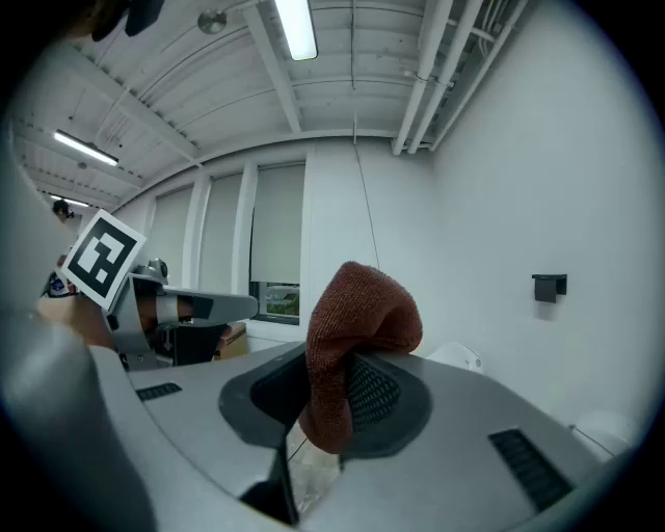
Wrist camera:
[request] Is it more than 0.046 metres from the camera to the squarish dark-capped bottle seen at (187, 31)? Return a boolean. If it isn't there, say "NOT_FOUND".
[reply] NOT_FOUND
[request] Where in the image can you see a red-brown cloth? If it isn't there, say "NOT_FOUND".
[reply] (358, 313)
